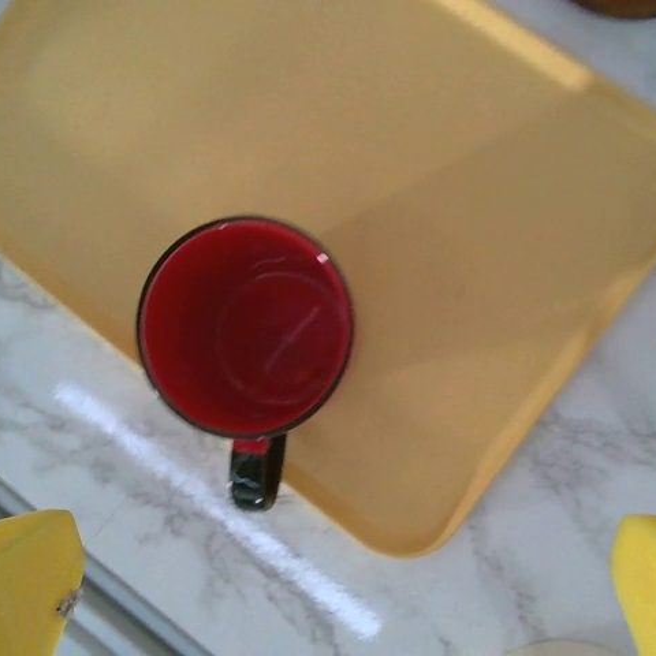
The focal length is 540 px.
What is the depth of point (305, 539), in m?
0.291
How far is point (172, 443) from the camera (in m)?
0.301
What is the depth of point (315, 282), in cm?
28.8
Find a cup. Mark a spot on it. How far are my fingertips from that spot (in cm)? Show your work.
Where the fingertips would meet: pixel (346, 540), depth ~ 9.3 cm
Cup: pixel (245, 328), depth ~ 29.1 cm
Forward = object depth - fingertip depth = 29.1 - 9.3 = 19.8 cm
Right of the fingertips ~ -5.3 cm
Down from the fingertips ~ -3.8 cm
Total distance = sqrt(forward**2 + right**2 + down**2) = sqrt(19.8**2 + (-5.3)**2 + (-3.8)**2) = 20.8 cm
